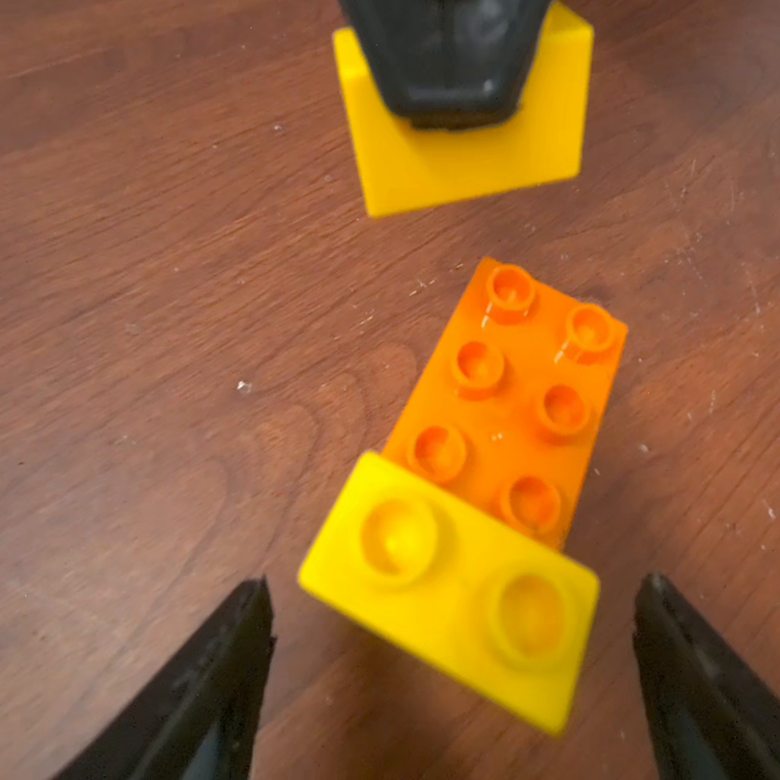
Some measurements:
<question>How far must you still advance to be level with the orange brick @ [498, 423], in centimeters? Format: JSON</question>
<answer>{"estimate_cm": 0.6}</answer>
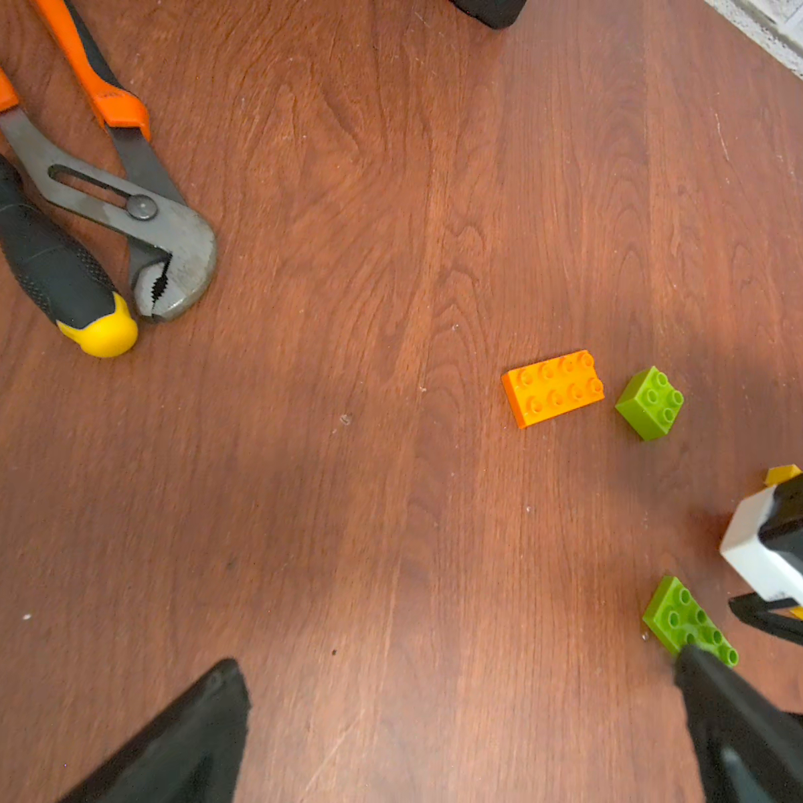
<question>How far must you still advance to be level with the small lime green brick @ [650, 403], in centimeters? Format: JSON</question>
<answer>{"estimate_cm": 20.2}</answer>
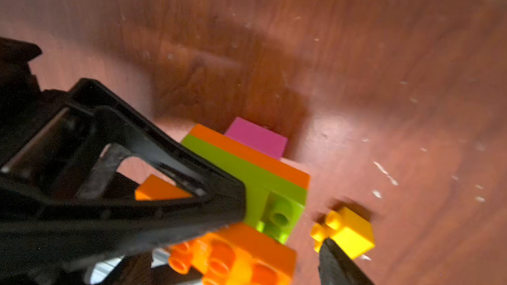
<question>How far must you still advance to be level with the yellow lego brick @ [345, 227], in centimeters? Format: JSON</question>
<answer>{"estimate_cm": 3.6}</answer>
